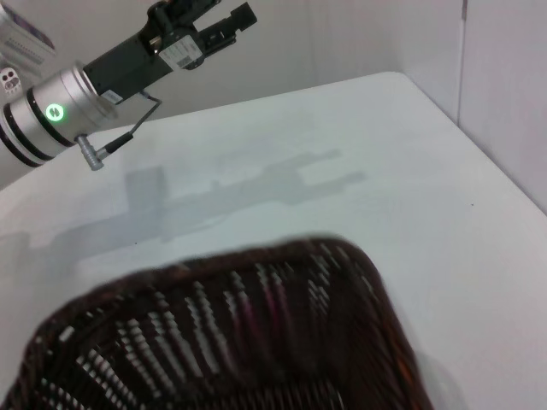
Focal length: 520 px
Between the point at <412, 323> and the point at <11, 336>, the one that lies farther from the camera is the point at <11, 336>.
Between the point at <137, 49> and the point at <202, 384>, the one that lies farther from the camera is the point at <137, 49>.
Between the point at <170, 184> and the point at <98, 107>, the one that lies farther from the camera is the point at <170, 184>.
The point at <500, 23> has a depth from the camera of 0.459 m.
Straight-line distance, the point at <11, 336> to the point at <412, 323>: 0.344 m.
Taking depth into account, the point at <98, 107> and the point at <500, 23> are 0.357 m apart.
